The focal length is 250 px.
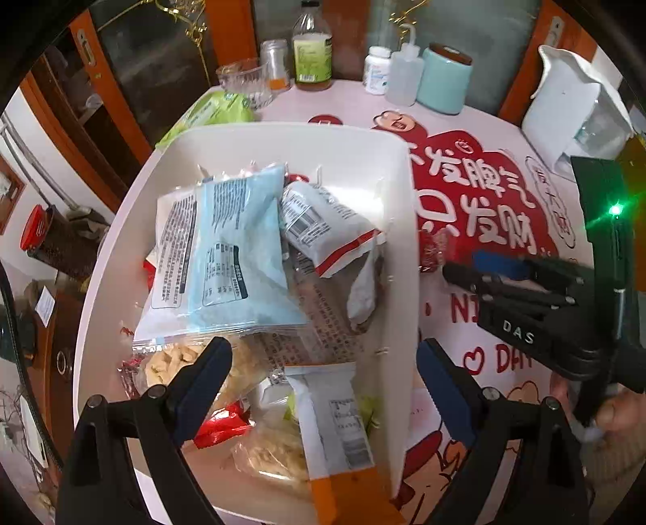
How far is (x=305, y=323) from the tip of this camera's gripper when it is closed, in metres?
0.027

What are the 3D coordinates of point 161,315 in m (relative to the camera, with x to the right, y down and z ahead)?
(-0.107, 0.028, 0.140)

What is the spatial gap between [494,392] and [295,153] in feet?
0.847

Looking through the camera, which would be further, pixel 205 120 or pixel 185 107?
pixel 185 107

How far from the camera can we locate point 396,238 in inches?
8.09

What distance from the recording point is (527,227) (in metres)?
0.273

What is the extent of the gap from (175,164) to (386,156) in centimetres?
22.4

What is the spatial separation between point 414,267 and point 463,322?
0.124 m

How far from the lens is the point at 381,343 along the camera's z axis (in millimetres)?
196

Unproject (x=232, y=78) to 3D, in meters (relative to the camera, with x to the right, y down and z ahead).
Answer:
(-0.162, -0.358, 0.327)

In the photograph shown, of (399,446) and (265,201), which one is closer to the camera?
(399,446)

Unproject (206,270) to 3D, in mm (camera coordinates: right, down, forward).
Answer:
(-77, -2, 154)

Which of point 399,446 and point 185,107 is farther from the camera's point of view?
point 185,107

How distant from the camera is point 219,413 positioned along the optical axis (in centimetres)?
15.5

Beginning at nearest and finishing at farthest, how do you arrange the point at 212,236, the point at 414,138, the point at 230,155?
the point at 212,236, the point at 230,155, the point at 414,138

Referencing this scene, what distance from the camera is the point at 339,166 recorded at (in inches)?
9.73

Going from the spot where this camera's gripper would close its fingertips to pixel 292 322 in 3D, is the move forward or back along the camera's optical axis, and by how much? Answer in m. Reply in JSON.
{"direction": "forward", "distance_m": 0.022}

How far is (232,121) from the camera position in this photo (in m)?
0.295

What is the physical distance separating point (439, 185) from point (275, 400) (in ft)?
1.037

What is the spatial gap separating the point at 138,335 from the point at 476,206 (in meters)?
0.397

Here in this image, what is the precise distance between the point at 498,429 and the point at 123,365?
264 mm

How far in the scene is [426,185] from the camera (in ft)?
0.956

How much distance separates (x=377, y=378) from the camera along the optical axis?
0.188 meters

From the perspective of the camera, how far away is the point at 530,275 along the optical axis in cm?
14.4

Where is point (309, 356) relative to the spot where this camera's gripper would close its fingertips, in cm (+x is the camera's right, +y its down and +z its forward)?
(-0.8, 2.5, 4.2)

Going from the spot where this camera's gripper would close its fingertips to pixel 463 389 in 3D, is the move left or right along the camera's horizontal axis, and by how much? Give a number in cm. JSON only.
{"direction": "right", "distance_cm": 5.0}

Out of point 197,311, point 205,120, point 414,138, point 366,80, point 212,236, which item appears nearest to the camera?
point 197,311
